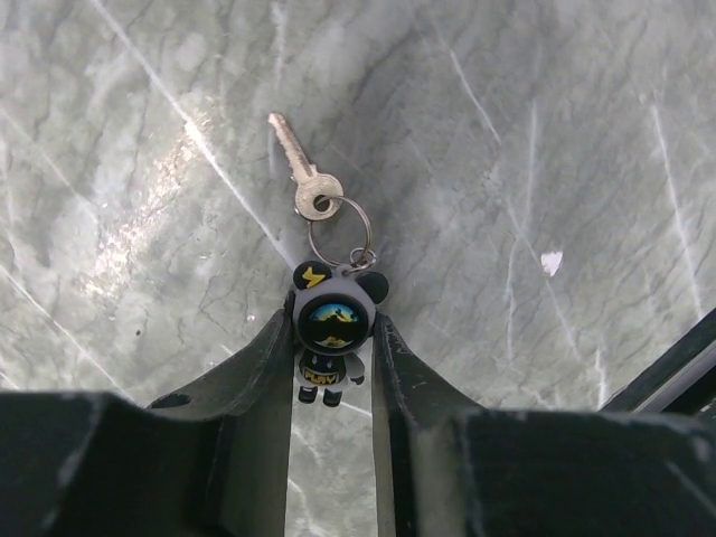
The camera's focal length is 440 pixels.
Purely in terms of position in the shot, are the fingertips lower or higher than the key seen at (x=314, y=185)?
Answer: lower
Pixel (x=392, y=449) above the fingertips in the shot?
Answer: no
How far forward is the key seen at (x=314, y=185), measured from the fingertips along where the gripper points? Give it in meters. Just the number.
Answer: 0.024
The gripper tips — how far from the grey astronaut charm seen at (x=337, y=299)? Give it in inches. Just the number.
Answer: 0.9
